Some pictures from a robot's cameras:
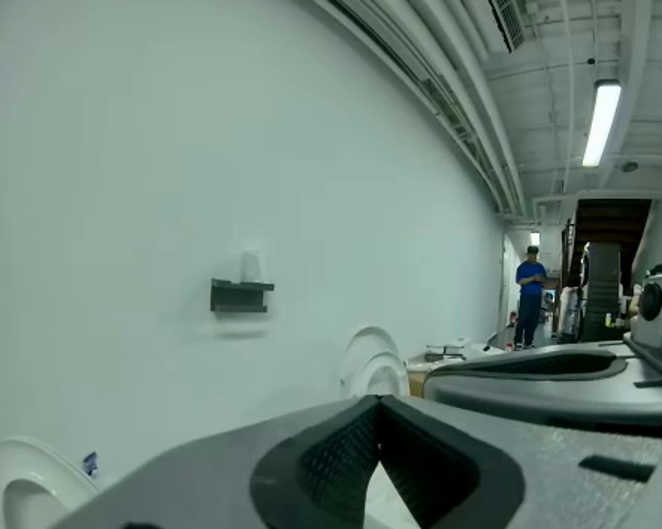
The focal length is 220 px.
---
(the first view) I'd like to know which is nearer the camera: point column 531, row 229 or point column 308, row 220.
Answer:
Of the two, point column 531, row 229 and point column 308, row 220, the one nearest the camera is point column 308, row 220.
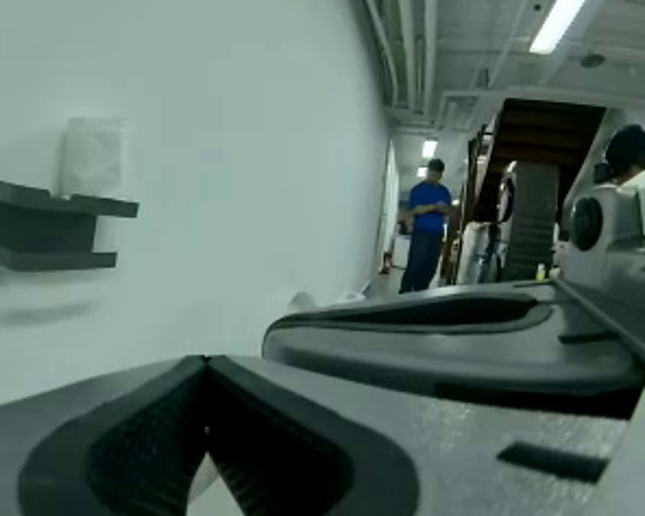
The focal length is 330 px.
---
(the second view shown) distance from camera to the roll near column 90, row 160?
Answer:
From the lens, the roll near column 90, row 160 is about 29.6cm away.
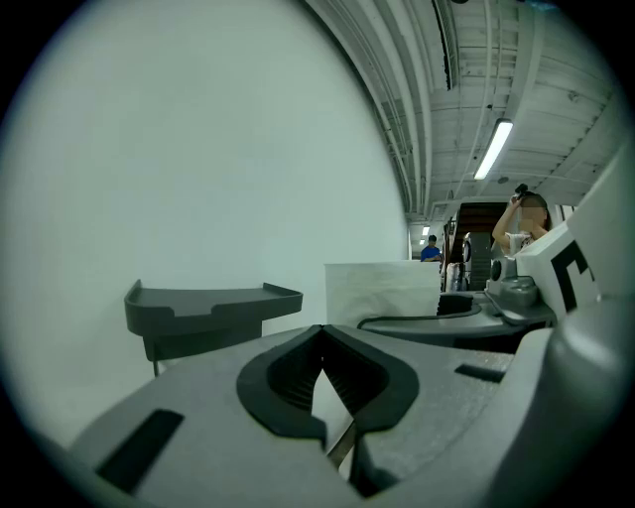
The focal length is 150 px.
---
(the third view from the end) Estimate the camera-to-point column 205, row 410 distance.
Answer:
The distance from the camera to point column 205, row 410 is 63.1cm.
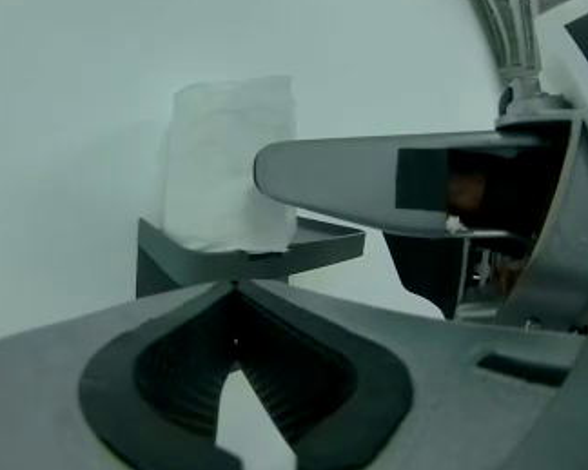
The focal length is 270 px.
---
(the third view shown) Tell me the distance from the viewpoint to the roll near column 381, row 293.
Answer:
The roll near column 381, row 293 is at a depth of 9.6cm.
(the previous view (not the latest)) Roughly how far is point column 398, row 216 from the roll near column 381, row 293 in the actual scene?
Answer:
The roll near column 381, row 293 lies at a distance from point column 398, row 216 of about 217.1cm.
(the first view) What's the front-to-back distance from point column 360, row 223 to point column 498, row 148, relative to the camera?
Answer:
Relative to the camera, point column 498, row 148 is deeper than point column 360, row 223 by 76.4cm.
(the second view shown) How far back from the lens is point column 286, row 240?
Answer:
Point column 286, row 240 sits 122.4cm from the camera.
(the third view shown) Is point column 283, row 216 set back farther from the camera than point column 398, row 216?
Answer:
No
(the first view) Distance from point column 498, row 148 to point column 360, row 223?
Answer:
In the real scene, point column 360, row 223 and point column 498, row 148 are separated by 204.5cm, point to point.
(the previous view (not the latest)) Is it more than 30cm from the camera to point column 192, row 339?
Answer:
No
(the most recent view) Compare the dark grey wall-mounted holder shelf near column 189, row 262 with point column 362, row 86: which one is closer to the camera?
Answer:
Between the dark grey wall-mounted holder shelf near column 189, row 262 and point column 362, row 86, the lens is nearest to the dark grey wall-mounted holder shelf near column 189, row 262.
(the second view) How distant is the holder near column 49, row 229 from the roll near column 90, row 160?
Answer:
Straight-line distance, the roll near column 90, row 160 to the holder near column 49, row 229: 12.5cm.
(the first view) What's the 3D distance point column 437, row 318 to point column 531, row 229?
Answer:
The distance from point column 437, row 318 to point column 531, row 229 is 372.4cm.
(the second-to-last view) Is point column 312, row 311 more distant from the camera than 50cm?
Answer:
No
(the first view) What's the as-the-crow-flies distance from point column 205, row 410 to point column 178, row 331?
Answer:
Measured in 3D, the distance from point column 205, row 410 to point column 178, row 331 is 28.0cm.
